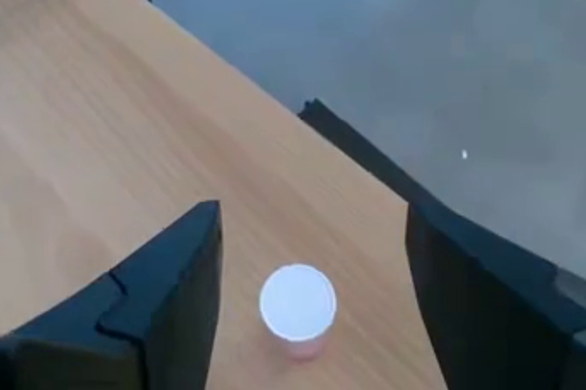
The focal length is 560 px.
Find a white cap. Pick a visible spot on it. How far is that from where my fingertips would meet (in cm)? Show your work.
Where the fingertips would meet: pixel (325, 222), depth: about 10.9 cm
White cap: pixel (296, 295), depth: about 19.0 cm
Ahead = object depth - fingertip depth = 19.0 - 10.9 = 8.1 cm
Right of the fingertips: about -0.2 cm
Down from the fingertips: about 3.9 cm
Distance = sqrt(ahead^2 + right^2 + down^2) = sqrt(8.1^2 + (-0.2)^2 + 3.9^2) = 9.0 cm
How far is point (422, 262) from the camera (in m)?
0.097
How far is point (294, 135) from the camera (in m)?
0.290
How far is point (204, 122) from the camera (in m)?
0.301
